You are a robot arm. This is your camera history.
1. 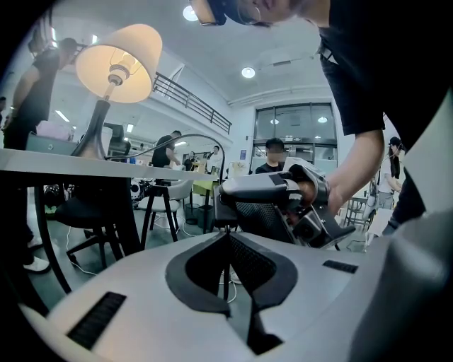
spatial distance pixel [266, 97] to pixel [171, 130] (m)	4.33
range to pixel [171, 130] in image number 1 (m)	3.70
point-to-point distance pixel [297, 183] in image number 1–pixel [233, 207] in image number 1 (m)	0.10
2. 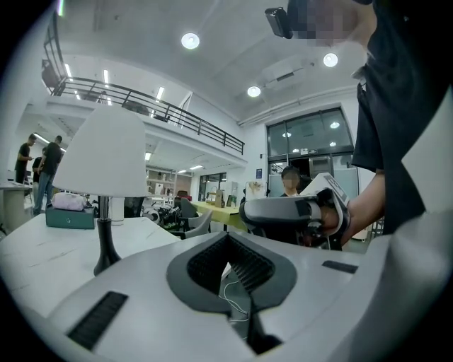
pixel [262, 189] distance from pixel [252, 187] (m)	0.49
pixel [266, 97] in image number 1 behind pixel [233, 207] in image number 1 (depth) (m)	3.89
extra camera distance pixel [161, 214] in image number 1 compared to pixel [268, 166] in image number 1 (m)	0.46
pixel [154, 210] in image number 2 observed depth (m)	2.16
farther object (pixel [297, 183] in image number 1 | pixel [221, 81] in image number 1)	pixel [221, 81] in image number 1
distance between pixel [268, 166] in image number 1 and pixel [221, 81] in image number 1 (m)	5.06
